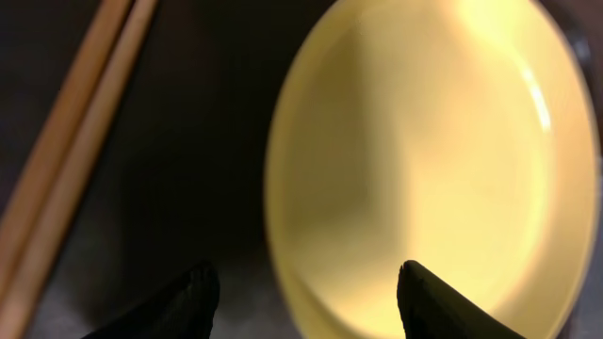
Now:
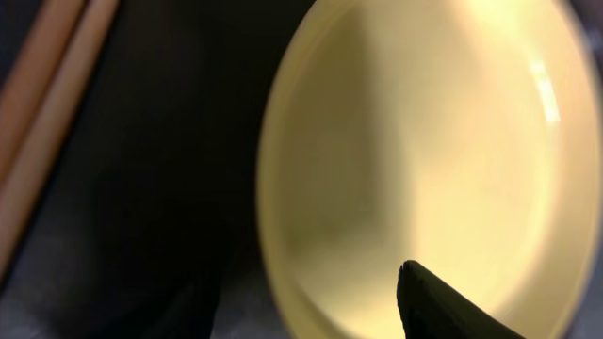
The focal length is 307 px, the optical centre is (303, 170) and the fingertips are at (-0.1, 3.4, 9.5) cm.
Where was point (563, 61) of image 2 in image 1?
[551, 70]
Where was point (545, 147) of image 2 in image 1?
[539, 150]
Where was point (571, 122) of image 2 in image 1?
[562, 128]
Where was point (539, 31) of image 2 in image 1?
[526, 42]
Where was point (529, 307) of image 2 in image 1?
[527, 307]
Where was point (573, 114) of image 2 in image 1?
[564, 120]
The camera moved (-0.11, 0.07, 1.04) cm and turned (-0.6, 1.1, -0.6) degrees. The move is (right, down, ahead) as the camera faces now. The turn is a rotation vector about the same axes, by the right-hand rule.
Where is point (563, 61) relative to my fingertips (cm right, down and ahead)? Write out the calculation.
In image 1: (551, 70)
Lens distortion: small
Without the rotation = (551, 70) rotated by (0.6, -1.1, 0.6) degrees = (543, 71)
Disparity in x = 543 - 563 = -20 px
Pixels from centre = 543 - 303 = 240 px
Depth = (focal length * move right - pixels from centre * move ahead) / disparity = (307 * (-0.11) - 240 * 1.04) / (-20) = (-33.77 - 249.6) / (-20) = -283.37 / (-20) = 14.2 cm
Right of the camera ~ 12.2 cm
Down from the camera ~ -5.1 cm
Offset = (right, down, depth) - fingertips = (12.2, -5.1, 14.2) - (-0.1, 3.4, 9.5) = (12.3, -8.5, 4.7) cm
Between the fingers? no
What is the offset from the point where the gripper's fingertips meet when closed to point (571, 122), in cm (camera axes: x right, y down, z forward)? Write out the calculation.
In image 1: (562, 128)
Lens distortion: small
Without the rotation = (562, 128) rotated by (0.6, -1.1, 0.6) degrees = (553, 128)
Disparity in x = 553 - 571 = -18 px
Pixels from centre = 553 - 303 = 250 px
Depth = (focal length * move right - pixels from centre * move ahead) / disparity = (307 * (-0.11) - 250 * 1.04) / (-18) = (-33.77 - 260) / (-18) = -293.77 / (-18) = 16.3 cm
Right of the camera ~ 14.4 cm
Down from the camera ~ -2.5 cm
Offset = (right, down, depth) - fingertips = (14.4, -2.5, 16.3) - (-0.1, 3.4, 9.5) = (14.5, -5.9, 6.8) cm
Between the fingers? no
